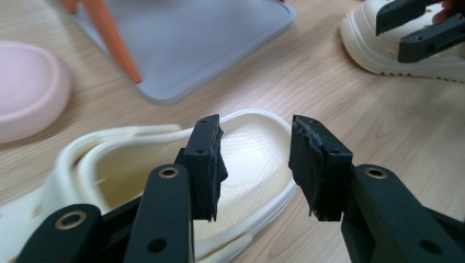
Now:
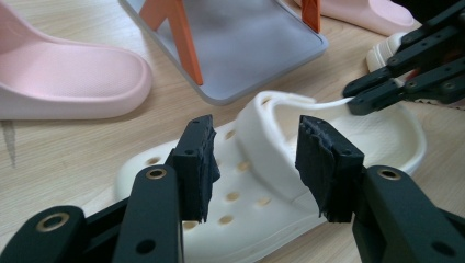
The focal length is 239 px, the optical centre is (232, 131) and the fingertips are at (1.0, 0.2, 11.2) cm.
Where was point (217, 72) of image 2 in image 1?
[160, 63]
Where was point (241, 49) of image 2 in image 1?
[190, 31]
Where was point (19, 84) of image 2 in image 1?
out of view
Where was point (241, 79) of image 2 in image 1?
[192, 69]
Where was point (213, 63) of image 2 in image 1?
[154, 51]
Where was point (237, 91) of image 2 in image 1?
[186, 86]
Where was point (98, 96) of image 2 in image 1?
out of view
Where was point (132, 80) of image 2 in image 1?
[38, 88]
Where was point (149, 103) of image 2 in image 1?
[72, 113]
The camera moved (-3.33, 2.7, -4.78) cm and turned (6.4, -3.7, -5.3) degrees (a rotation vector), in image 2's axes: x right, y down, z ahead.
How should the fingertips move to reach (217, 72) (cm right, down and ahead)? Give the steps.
Match in image 1: (160, 63)
Lens distortion: small
Without the rotation = (160, 63) rotated by (-6.4, 3.7, 5.3) degrees = (183, 87)
Parallax in x = 183 - 217 = -34 px
Pixels from centre = 183 - 232 = -49 px
Depth = (focal length · move right - pixels from centre · move ahead) / parallax = (239 · (-3.33) - (-49) · (-4.78)) / (-34) = (-795.87 - 234.22) / (-34) = -1030.09 / (-34) = 30.3 cm
Right of the camera = (x - centre x) · depth / focal length = (217 - 232) · 30.3 / 239 = -1.9 cm
Down from the camera = (y - centre y) · depth / focal length = (72 - 131) · 30.3 / 239 = -7.5 cm
Offset = (right, down, depth) - fingertips = (-1.9, -7.5, 30.3) - (1.0, 0.2, 11.2) = (-2.9, -7.7, 19.1) cm
If I closed now, would that point be between the fingertips? no
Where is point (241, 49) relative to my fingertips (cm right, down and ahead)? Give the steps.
Match in image 1: (190, 31)
Lens distortion: small
Without the rotation = (190, 31) rotated by (-6.4, 3.7, 5.3) degrees = (215, 59)
Parallax in x = 215 - 241 = -26 px
Pixels from centre = 215 - 232 = -17 px
Depth = (focal length · move right - pixels from centre · move ahead) / parallax = (239 · (-3.33) - (-17) · (-4.78)) / (-26) = (-795.87 - 81.26) / (-26) = -877.13 / (-26) = 33.7 cm
Right of the camera = (x - centre x) · depth / focal length = (241 - 232) · 33.7 / 239 = 1.3 cm
Down from the camera = (y - centre y) · depth / focal length = (49 - 131) · 33.7 / 239 = -11.6 cm
Offset = (right, down, depth) - fingertips = (1.3, -11.6, 33.7) - (1.0, 0.2, 11.2) = (0.3, -11.8, 22.5) cm
If I closed now, would that point be between the fingertips? no
